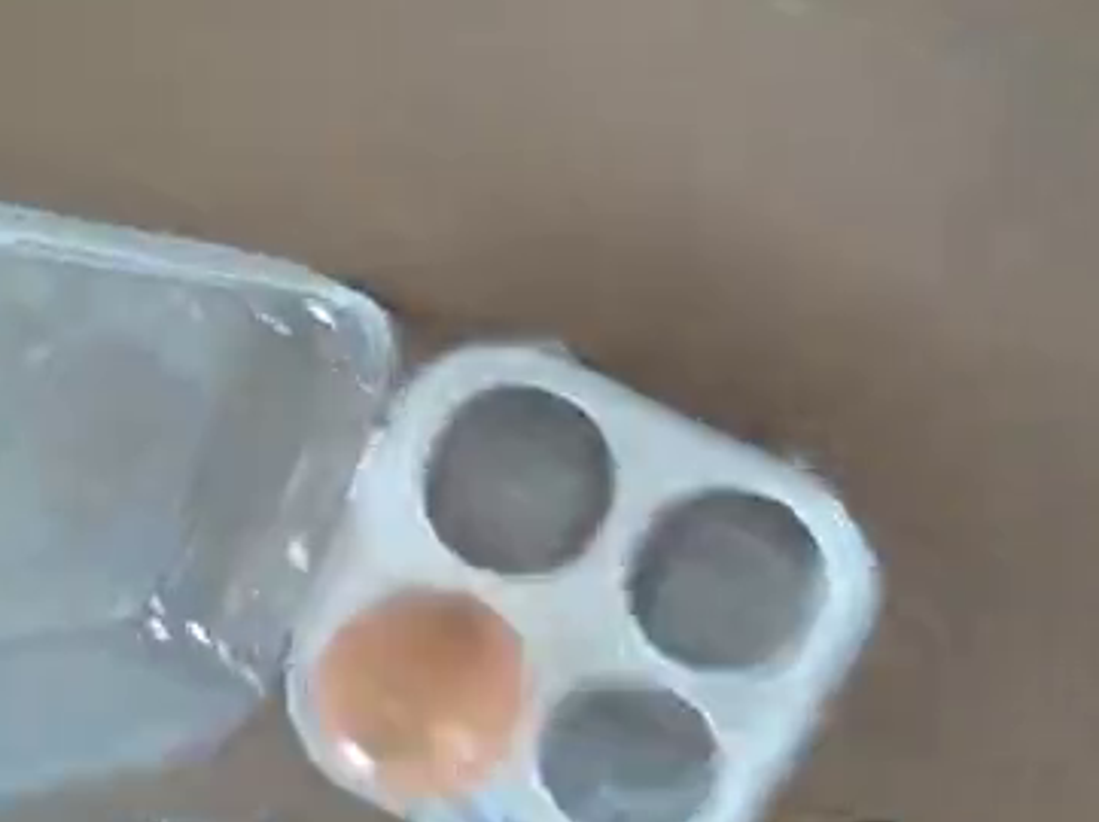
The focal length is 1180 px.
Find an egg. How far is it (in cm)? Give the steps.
Position in the image: (421, 680)
Opposite edges: (318, 694), (522, 694)
Size in the image = 522 - 318 = 204 px
Real size: about 4.0 cm
Distance from the camera = focal length * real size / size in the image = 1180 * 4.0 / 204 = 23.1 cm
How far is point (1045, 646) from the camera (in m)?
0.267
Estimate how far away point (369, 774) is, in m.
0.222
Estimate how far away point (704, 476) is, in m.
0.231
